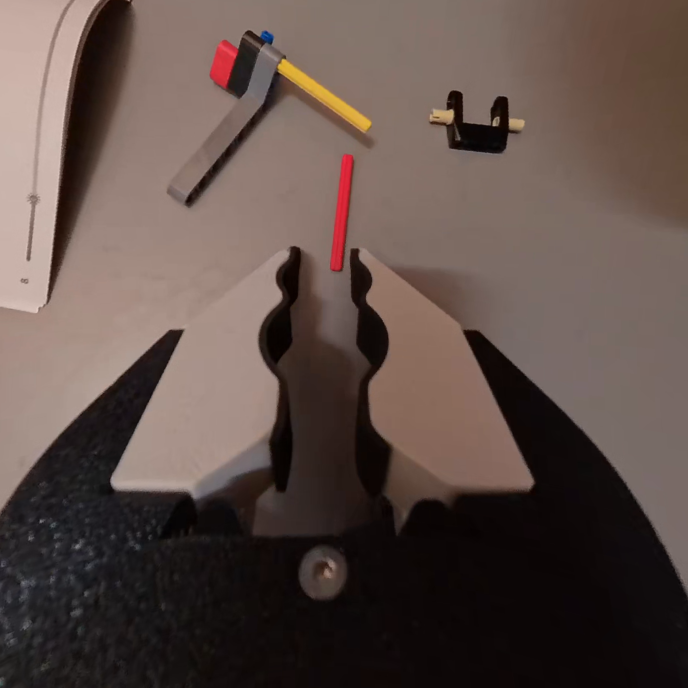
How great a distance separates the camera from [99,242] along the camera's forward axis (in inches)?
5.48

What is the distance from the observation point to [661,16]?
7.22 inches

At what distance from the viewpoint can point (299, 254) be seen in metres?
0.136

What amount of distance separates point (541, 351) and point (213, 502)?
0.144 m

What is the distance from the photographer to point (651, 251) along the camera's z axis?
178 mm

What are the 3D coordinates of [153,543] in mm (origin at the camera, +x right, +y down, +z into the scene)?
(-27, 27, 58)

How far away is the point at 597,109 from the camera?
17.6 cm

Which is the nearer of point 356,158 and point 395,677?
point 395,677

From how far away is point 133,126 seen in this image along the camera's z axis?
0.464 feet

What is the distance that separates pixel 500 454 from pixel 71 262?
0.487 ft

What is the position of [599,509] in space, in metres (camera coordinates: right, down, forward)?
(0.038, 0.024, 0.066)

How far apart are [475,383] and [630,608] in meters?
0.039

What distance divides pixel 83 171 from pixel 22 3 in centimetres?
5.5

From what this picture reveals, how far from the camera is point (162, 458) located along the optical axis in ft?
0.226

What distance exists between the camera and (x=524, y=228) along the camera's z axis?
16.8 centimetres

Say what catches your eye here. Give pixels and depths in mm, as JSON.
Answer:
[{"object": "grey beam assembly", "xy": [221, 153], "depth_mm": 140}, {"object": "black bracket", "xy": [477, 127], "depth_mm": 157}, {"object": "yellow axle", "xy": [325, 96], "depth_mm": 136}, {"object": "red axle", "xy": [340, 213], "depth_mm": 151}]

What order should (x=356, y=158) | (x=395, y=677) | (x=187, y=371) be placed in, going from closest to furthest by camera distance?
(x=395, y=677)
(x=187, y=371)
(x=356, y=158)
